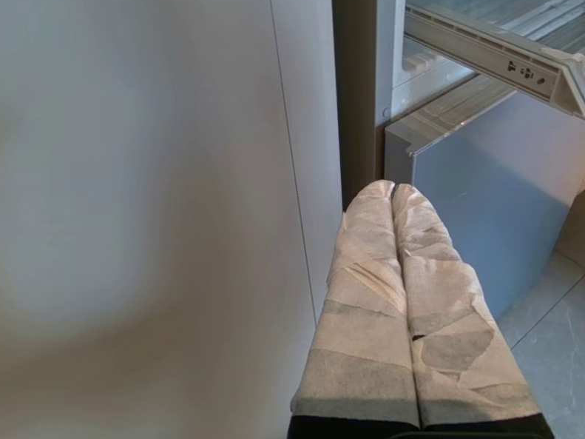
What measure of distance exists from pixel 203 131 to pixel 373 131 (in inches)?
8.35

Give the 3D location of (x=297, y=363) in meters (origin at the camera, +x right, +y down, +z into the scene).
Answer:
(0.008, 0.233, 0.787)

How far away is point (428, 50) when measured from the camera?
1.786 ft

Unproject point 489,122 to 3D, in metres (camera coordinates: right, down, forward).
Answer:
(0.243, -0.121, 0.580)

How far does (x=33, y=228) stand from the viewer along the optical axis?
0.384 meters

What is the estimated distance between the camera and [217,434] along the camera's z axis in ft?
2.446

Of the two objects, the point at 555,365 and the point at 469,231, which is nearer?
the point at 469,231

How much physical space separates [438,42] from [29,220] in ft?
1.386

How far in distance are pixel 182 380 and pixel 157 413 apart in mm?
54

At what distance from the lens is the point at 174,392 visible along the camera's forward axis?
0.618 m

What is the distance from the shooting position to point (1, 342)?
422mm

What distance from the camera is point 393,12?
1.552 ft

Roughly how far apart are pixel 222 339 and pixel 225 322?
2.8cm

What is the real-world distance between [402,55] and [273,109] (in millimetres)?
169

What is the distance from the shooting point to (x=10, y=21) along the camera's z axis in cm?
30.2

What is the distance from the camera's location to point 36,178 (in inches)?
14.33

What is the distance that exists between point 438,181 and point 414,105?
3.74 inches

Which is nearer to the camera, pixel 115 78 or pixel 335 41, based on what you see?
pixel 115 78

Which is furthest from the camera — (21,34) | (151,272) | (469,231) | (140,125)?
(469,231)

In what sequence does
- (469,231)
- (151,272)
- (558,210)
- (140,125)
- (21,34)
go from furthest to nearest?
(558,210) → (469,231) → (151,272) → (140,125) → (21,34)

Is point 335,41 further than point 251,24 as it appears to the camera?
Yes

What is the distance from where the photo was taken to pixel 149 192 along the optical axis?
0.430m

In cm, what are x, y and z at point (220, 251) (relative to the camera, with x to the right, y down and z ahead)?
(-7.7, 3.4, 52.8)
